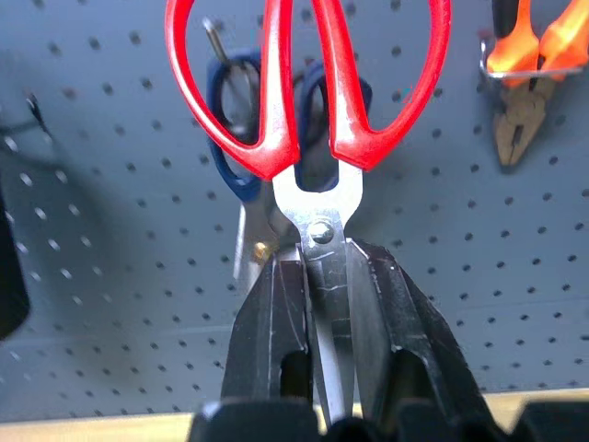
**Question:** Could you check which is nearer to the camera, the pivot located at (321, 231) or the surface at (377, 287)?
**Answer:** The surface at (377, 287)

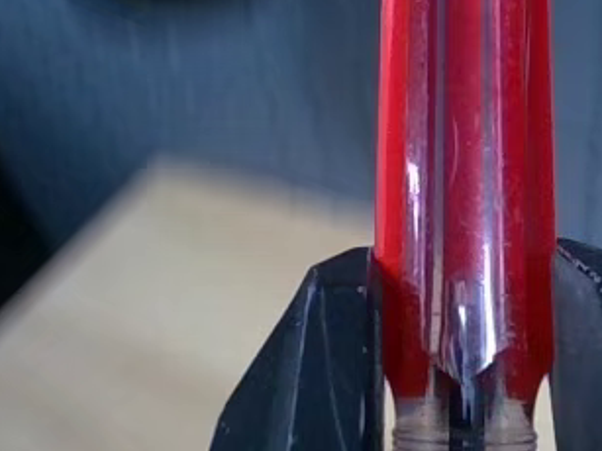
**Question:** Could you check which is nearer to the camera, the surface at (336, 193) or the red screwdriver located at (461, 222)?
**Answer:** The red screwdriver located at (461, 222)

